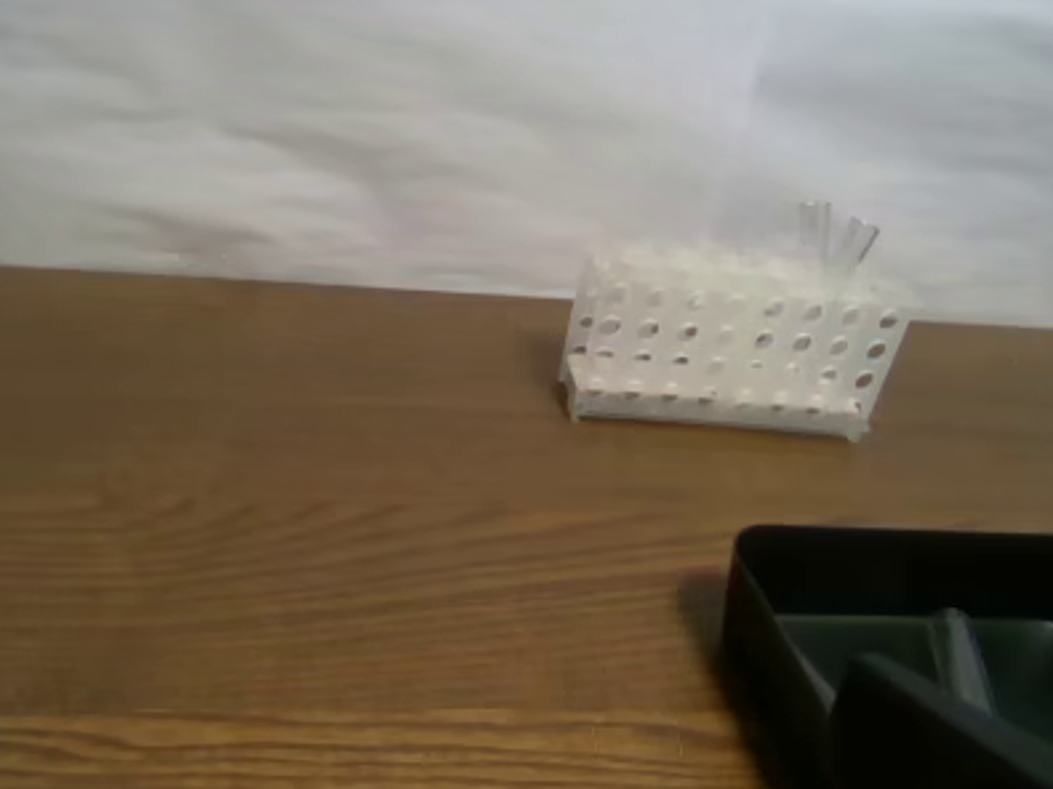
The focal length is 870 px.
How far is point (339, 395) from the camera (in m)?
0.504
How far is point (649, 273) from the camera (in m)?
0.471
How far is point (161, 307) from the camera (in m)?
0.582
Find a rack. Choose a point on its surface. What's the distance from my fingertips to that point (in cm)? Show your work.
Where the fingertips would meet: pixel (404, 708), depth: about 9.6 cm
Rack: pixel (734, 350), depth: about 48.6 cm
Forward = object depth - fingertip depth = 48.6 - 9.6 = 39.0 cm
Right of the fingertips: about 18.7 cm
Down from the fingertips: about -5.7 cm
Straight-line distance = sqrt(forward^2 + right^2 + down^2) = sqrt(39.0^2 + 18.7^2 + (-5.7)^2) = 43.6 cm
